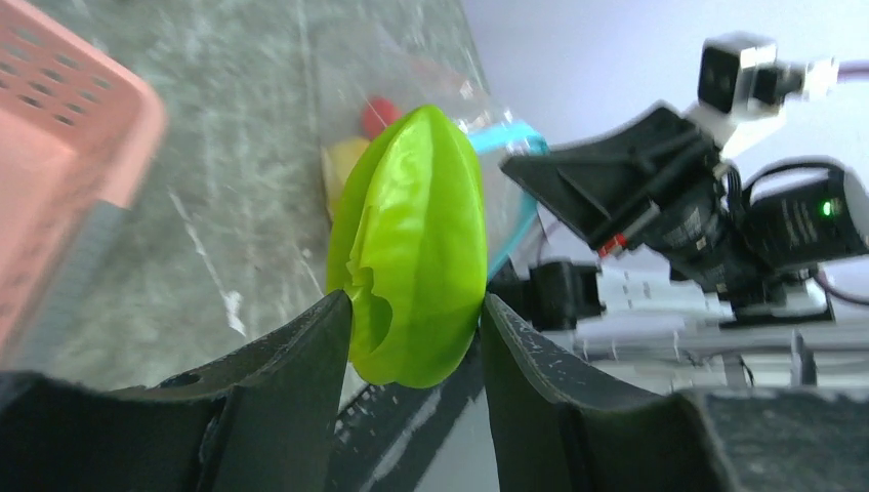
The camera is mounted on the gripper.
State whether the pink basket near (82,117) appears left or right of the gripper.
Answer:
left
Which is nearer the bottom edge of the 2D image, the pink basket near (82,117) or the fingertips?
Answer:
the fingertips
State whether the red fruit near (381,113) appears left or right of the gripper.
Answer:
left
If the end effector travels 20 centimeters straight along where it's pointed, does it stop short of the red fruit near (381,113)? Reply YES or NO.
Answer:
YES
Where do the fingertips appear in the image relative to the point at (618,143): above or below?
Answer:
below
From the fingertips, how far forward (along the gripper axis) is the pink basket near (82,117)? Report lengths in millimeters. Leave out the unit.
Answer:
115
